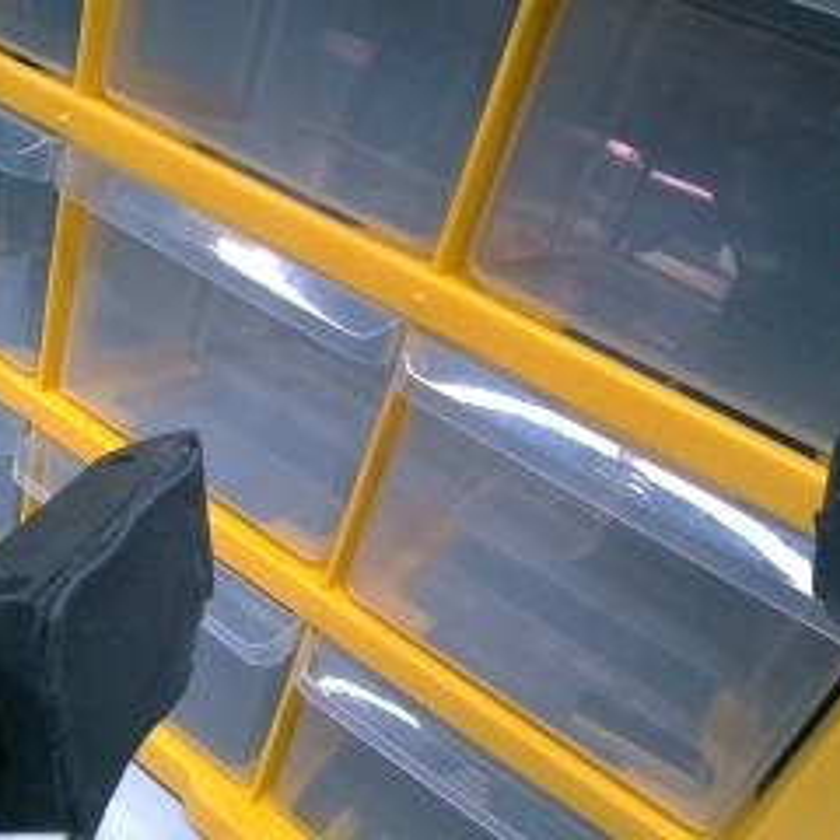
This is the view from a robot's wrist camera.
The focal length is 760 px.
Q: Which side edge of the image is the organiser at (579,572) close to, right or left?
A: right
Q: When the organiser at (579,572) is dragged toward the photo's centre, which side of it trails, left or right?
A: right
